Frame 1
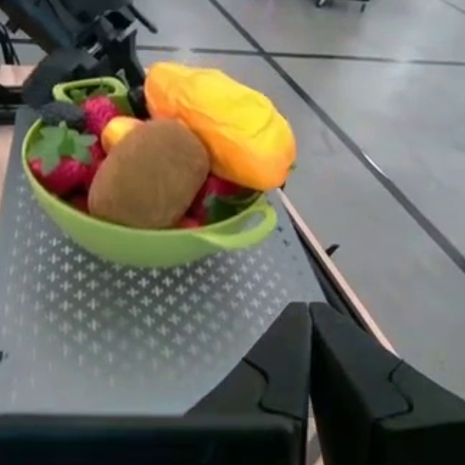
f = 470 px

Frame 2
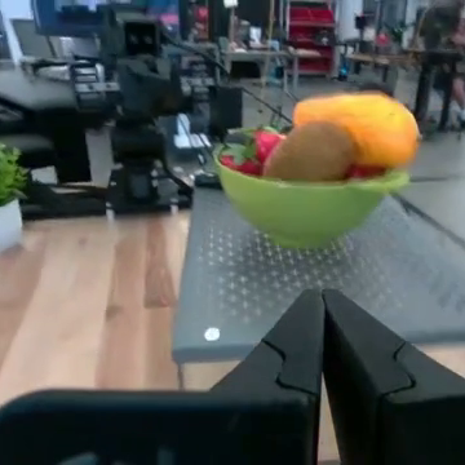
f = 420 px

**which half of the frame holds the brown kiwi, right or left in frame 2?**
Right.

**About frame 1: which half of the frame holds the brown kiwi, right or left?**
Left.

